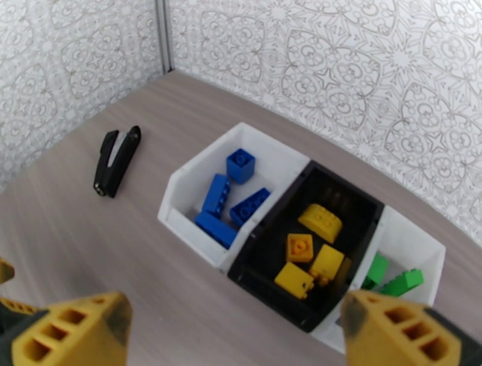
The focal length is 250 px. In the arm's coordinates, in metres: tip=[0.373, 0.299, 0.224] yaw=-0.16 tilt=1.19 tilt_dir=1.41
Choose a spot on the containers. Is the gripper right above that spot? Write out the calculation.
Containers: pixel (199, 238)
Where the gripper would land: (239, 344)
Offset right in the picture ≈ -0.048 m
Offset up in the picture ≈ 0.124 m
Picture right, in the arm's axes = (cos(yaw), sin(yaw)) = (cos(-0.16), sin(-0.16)) = (0.987, -0.159)
Picture up, in the arm's axes = (-sin(yaw), cos(yaw)) = (0.159, 0.987)
Move = offset right · picture right + offset up · picture up = -0.048 · (0.987, -0.159) + 0.124 · (0.159, 0.987) = (-0.028, 0.130) m
Goal = tip + move = (0.373, 0.299) + (-0.028, 0.130) = (0.345, 0.429) m
Length of the move = √((-0.028)² + 0.130²) = 0.133 m
Lined up (within 0.02 m)? 0.133 ≥ 0.02, so no
